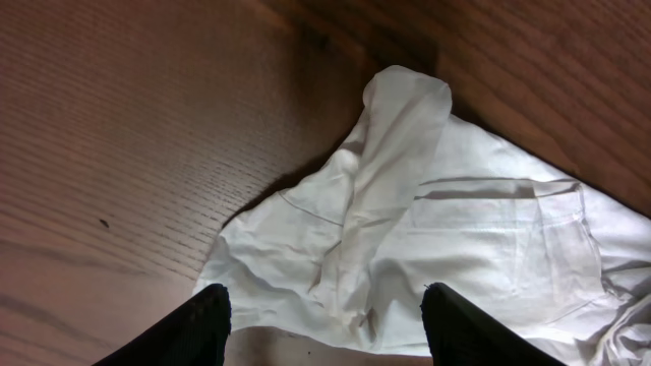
Q: How far do the fingertips need to slide left or right to match up with the white cloth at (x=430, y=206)?
Options: right: 6.6 cm | left: 6.6 cm
A: right: 6.6 cm
Q: By how much should the gripper move forward to bring its tips level with the white cloth?
Options: 1.5 cm | 11.4 cm | 5.8 cm | 3.0 cm
A: 11.4 cm
